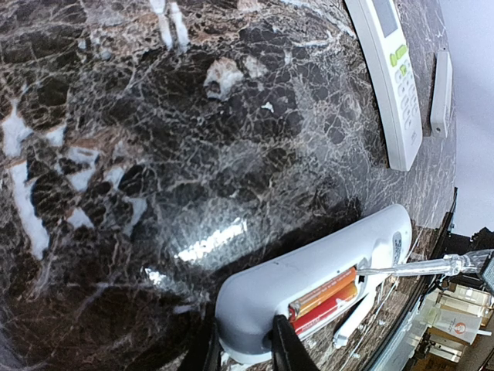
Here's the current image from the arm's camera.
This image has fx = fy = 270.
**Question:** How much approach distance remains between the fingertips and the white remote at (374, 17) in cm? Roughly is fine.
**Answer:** 9 cm

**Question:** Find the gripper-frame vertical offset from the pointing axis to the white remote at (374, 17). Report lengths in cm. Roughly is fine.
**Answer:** up: 13 cm

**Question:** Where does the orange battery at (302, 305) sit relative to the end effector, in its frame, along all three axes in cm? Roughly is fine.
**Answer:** right: 2 cm, up: 1 cm, forward: 1 cm

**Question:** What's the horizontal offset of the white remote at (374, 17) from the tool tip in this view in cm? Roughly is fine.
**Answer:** right: 8 cm

